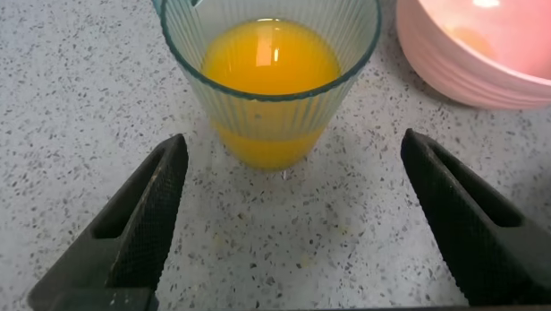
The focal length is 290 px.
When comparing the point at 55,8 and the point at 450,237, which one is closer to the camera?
the point at 450,237

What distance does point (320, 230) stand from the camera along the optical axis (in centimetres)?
18.6

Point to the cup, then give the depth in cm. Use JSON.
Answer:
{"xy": [271, 118], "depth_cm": 10.8}

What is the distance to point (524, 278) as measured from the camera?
6.5cm

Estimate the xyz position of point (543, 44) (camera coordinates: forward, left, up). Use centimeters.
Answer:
(20.5, -19.0, 7.9)

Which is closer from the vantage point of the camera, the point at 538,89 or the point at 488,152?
the point at 538,89

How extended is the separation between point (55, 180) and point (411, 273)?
23.9 cm

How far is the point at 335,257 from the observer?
0.593ft

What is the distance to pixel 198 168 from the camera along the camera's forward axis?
19.8 centimetres

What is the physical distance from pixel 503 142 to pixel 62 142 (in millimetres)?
318

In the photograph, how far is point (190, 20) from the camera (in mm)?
127

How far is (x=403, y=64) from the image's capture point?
23.1 cm

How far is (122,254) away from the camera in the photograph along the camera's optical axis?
0.070 m

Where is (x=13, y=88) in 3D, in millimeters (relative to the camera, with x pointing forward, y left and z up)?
(215, 199, 51)

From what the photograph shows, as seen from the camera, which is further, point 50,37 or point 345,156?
point 50,37

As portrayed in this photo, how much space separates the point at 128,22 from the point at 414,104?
0.793ft

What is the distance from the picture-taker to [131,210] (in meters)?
0.083

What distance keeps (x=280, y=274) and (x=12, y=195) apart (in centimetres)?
18.3
